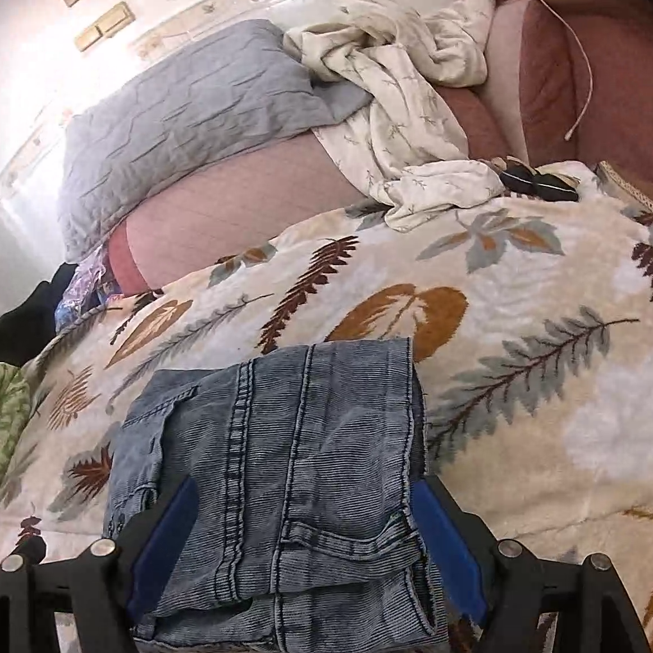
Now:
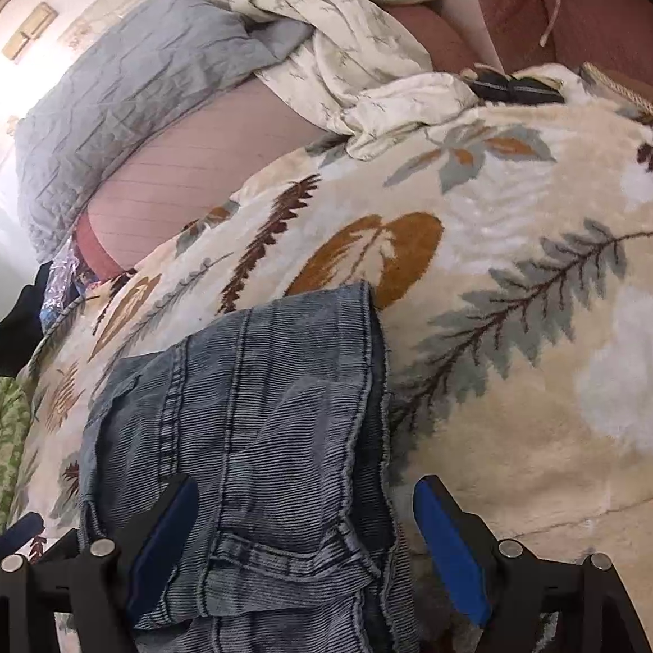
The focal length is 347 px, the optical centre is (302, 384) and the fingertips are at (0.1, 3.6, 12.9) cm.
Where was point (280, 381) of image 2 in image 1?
[337, 407]
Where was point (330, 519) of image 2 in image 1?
[394, 506]
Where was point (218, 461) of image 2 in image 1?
[283, 465]
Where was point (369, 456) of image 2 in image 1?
[414, 468]
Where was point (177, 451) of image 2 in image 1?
[245, 453]
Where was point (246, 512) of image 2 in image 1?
[312, 507]
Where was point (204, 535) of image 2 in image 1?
[270, 525]
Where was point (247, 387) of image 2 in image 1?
[312, 408]
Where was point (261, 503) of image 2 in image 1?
[324, 500]
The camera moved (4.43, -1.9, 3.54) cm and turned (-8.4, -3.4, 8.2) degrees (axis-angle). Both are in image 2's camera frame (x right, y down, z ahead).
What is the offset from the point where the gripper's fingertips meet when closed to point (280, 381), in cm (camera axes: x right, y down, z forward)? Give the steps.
Same point in image 1: (337, 407)
Lens distortion: small
Without the rotation = (337, 407) rotated by (8.4, 3.4, -8.2) degrees = (357, 349)
Shift in x = 357 − 280 = 77 px
Pixels from centre = 357 − 302 = 55 px
Depth = (focal length × move right − pixels from centre × move ahead) / shift = (347 × 4.43 − 55 × 3.54) / 77 = (1537.21 − 194.7) / 77 = 1342.51 / 77 = 17.4 cm
Right of the camera = (x − centre x) × depth / focal length = (280 − 302) × 17.4 / 347 = -1.1 cm
Down from the camera = (y − centre y) × depth / focal length = (381 − 384) × 17.4 / 347 = -0.2 cm
Offset = (right, down, depth) − fingertips = (-1.1, -0.2, 17.4) − (0.1, 3.6, 12.9) = (-1.2, -3.8, 4.5) cm
Would closing now pinch that exact spot? no
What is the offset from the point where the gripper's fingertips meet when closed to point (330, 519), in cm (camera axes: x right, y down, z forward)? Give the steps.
Same point in image 1: (394, 506)
Lens distortion: too large to triangulate
Estimated depth ≈ 11.0 cm
Right of the camera ≈ 0.9 cm
Down from the camera ≈ 4.5 cm
Offset = (right, down, depth) − fingertips = (0.9, 4.5, 11.0) − (0.1, 3.6, 12.9) = (0.8, 0.9, -1.9) cm
Would closing now pinch that exact spot? yes
